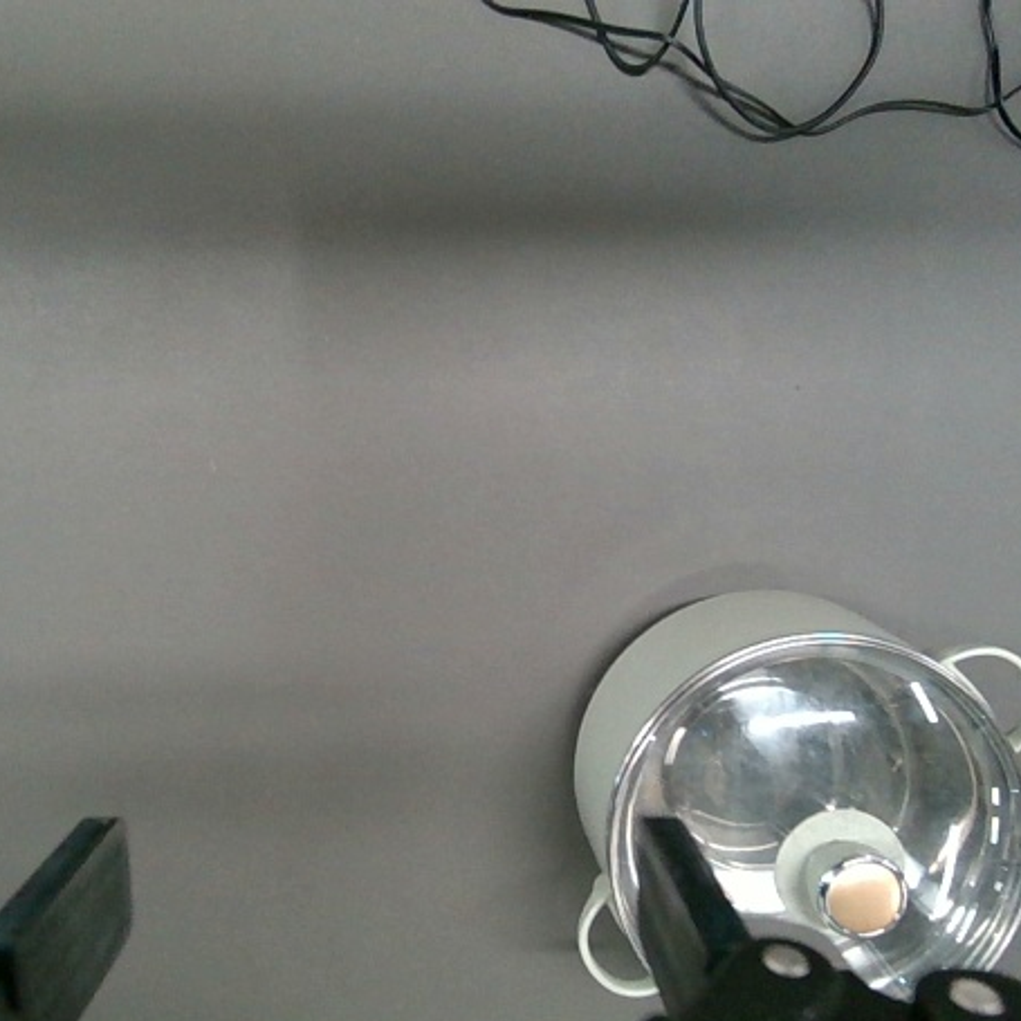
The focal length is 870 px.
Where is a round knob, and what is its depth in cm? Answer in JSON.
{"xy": [860, 894], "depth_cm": 42.5}
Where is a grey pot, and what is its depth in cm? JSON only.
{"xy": [687, 674], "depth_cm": 49.2}
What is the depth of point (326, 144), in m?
0.57
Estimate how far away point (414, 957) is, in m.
0.64
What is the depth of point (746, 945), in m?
0.11
